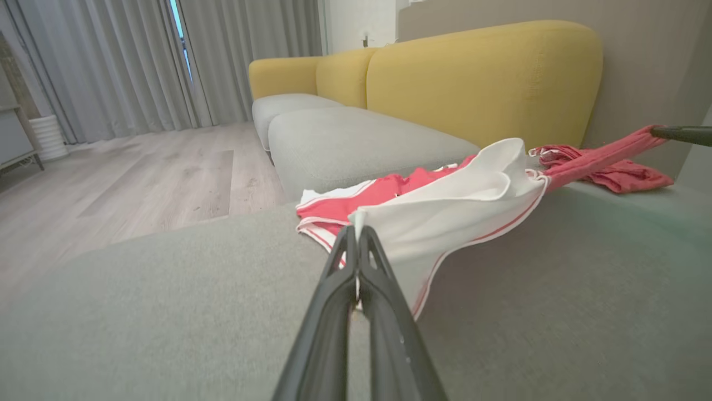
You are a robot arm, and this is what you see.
The surface at [430, 321] or the surface at [250, 202]: which one is farther away from the camera?
(1) the surface at [250, 202]
(2) the surface at [430, 321]
Answer: 1
depth of the surface at [281, 30]
(1) 10.1ft
(2) 6.3ft
Answer: 1
Under 7ft from the camera, the surface at [191, 55]?
(1) Yes
(2) No
Answer: 2
how far is it the surface at [191, 55] to the surface at [250, 202]
(1) 16.3ft
(2) 8.6ft
Answer: 2
So which is further, the surface at [251, 286] or the surface at [303, 42]?
(1) the surface at [303, 42]
(2) the surface at [251, 286]
Answer: 1
At what distance from the camera does the surface at [608, 125] appear?
(1) 2.6ft
(2) 1.3ft
(3) 4.9ft
Answer: 1
